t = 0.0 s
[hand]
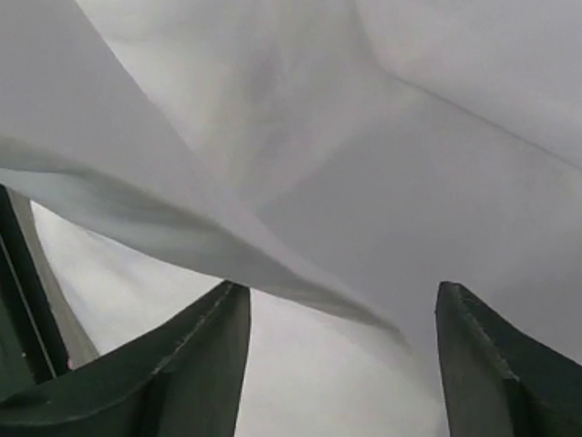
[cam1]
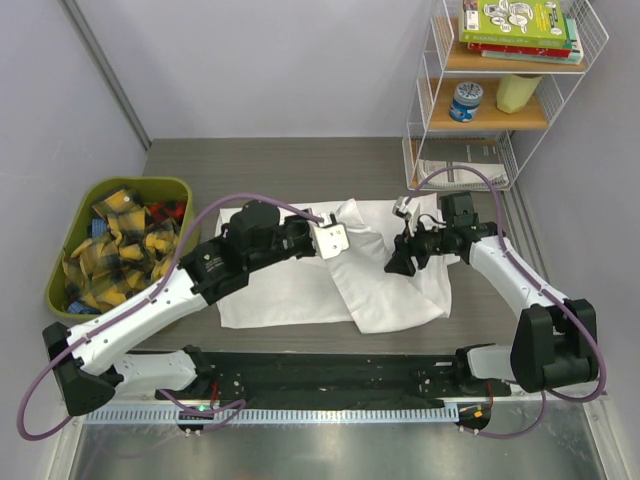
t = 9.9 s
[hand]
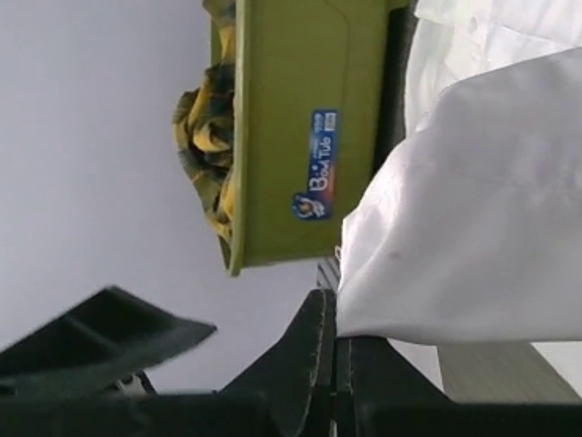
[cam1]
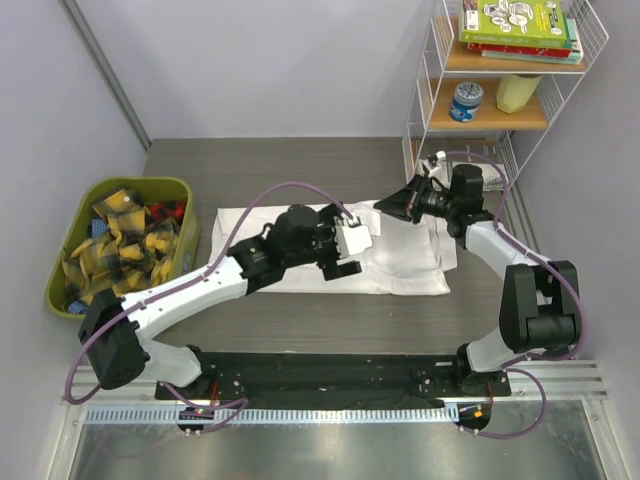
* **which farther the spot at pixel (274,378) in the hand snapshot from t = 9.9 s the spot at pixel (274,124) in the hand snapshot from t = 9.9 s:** the spot at pixel (274,124) in the hand snapshot from t = 9.9 s
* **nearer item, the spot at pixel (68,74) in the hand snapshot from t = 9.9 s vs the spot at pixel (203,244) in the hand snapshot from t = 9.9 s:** the spot at pixel (68,74) in the hand snapshot from t = 9.9 s
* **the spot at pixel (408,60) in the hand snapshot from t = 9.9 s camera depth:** 0.559 metres
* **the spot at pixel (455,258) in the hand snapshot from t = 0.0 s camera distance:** 0.243 metres
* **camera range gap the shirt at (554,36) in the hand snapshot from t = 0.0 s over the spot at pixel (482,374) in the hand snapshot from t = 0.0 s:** 0.125 metres
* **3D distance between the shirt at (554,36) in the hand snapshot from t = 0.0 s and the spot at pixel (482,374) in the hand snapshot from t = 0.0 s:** 0.173 metres
